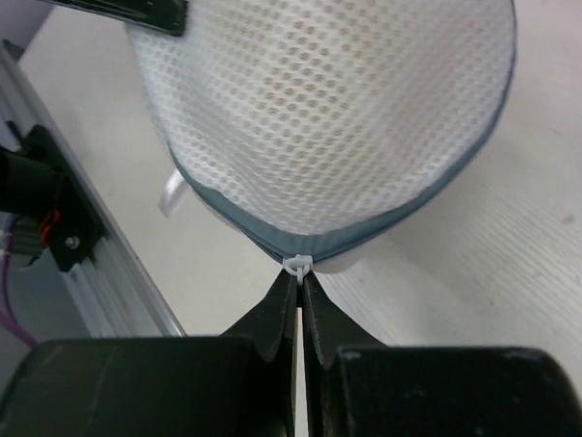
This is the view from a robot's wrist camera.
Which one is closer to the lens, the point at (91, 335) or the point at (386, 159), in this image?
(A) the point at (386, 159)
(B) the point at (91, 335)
A
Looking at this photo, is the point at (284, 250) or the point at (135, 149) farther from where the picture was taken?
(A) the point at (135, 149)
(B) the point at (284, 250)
A
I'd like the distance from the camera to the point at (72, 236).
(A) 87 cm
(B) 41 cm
B
